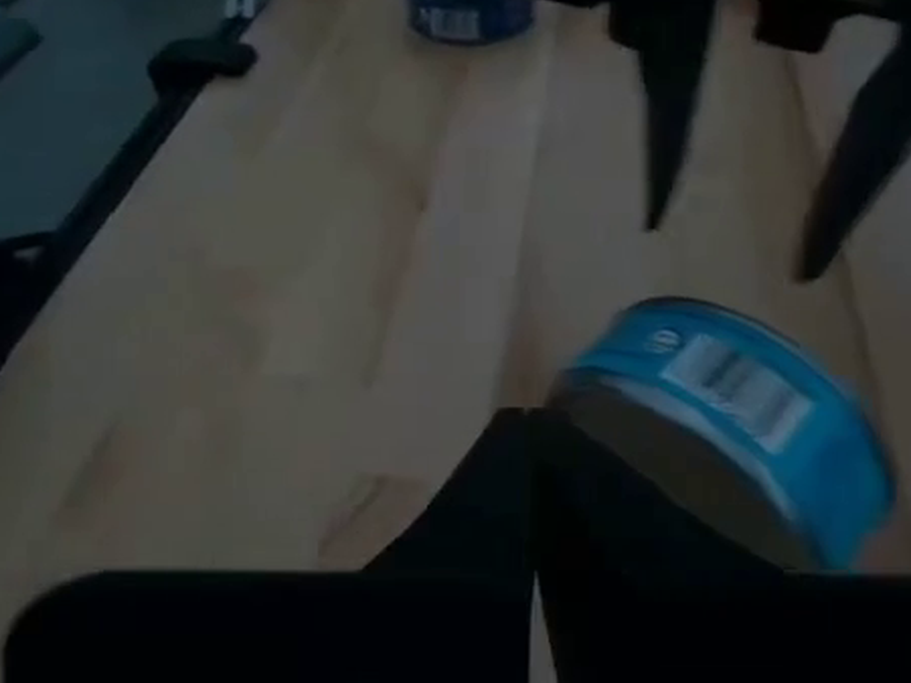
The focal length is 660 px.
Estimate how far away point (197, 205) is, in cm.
31.4
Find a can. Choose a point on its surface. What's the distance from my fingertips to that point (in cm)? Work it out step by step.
Where the fingertips would meet: at (528, 433), depth ≈ 10.9 cm
Can: at (695, 390), depth ≈ 14.2 cm
Ahead = object depth - fingertip depth = 14.2 - 10.9 = 3.3 cm
Right of the fingertips ≈ 4.0 cm
Down from the fingertips ≈ -0.4 cm
Distance = √(ahead² + right² + down²) = √(3.3² + 4.0² + (-0.4)²) = 5.2 cm
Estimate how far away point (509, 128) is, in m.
0.346
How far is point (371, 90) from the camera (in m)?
0.373
